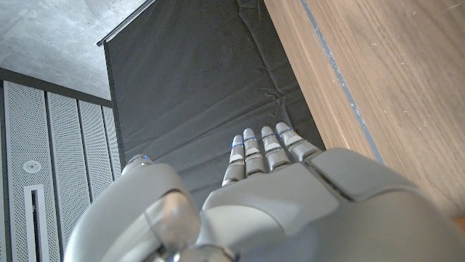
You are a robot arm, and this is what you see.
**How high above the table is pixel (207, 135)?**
It's 15.0 inches up.

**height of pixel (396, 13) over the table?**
Its height is 0.0 inches.

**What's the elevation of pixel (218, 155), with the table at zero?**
Its height is 14.1 inches.

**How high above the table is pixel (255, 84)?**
It's 5.5 inches up.

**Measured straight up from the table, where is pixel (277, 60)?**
Its height is 1.4 inches.

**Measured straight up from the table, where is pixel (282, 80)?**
Its height is 1.8 inches.

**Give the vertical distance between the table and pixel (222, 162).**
Its height is 13.9 inches.

